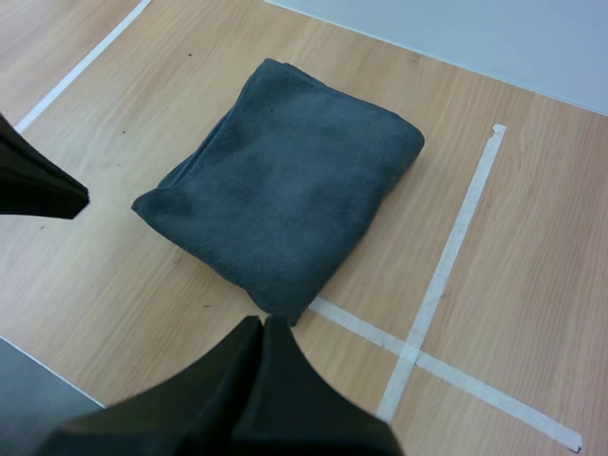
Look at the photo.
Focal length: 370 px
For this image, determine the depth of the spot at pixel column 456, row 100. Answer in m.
The depth is 0.381 m.
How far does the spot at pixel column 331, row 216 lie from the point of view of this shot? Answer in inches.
Somewhere near 12.2 in.
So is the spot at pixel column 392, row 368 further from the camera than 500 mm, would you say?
Nope.
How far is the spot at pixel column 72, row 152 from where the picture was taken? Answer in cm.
Depth: 37.1 cm.
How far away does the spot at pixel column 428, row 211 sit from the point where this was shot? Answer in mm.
Somewhere near 334 mm.
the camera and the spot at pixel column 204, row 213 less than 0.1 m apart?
Nope.
